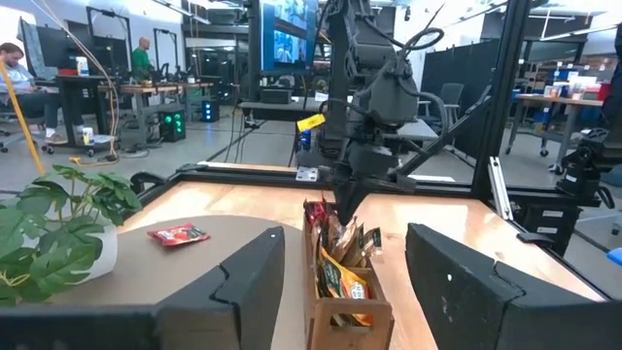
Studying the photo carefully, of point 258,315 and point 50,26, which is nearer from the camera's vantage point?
point 258,315

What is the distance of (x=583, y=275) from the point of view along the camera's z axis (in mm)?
451

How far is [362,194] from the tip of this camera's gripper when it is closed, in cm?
35.9

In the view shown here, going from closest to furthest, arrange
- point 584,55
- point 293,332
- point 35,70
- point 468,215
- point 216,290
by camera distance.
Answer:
point 216,290, point 293,332, point 468,215, point 35,70, point 584,55

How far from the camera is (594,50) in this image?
153.10 inches

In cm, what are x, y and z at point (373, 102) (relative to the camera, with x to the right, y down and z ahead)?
(7.2, -9.1, 38.0)

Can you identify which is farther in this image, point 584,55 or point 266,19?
point 584,55

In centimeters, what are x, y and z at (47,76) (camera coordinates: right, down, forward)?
(-302.0, -115.7, 353.0)

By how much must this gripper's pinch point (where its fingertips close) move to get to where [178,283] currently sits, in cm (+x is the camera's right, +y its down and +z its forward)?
(-18.2, 11.4, 28.8)

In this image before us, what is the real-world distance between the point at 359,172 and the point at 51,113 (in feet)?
14.94

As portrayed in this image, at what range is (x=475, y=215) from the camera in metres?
0.65

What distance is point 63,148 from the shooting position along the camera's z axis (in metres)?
3.97

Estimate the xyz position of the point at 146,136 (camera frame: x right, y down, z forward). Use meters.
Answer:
(-2.262, -0.566, 4.233)

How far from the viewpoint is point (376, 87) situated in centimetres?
38.0

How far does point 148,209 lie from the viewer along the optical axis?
0.60 metres

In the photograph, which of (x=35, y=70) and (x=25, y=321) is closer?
(x=25, y=321)

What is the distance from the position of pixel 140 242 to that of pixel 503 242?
0.60 meters

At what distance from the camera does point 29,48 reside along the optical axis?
338.3 cm

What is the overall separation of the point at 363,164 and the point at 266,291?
338mm

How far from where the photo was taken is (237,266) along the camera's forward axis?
7.3cm

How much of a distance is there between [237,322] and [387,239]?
50.2cm

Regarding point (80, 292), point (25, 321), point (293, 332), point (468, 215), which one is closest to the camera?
point (25, 321)

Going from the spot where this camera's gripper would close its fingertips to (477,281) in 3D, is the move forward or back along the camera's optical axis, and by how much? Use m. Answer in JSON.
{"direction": "back", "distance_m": 0.044}

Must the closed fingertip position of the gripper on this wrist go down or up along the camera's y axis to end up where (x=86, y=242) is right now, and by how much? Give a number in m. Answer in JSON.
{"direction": "down", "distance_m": 0.052}

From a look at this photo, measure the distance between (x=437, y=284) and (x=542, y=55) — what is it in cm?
540.9

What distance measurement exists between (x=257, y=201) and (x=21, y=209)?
0.39 metres

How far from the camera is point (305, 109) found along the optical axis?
49.03 inches
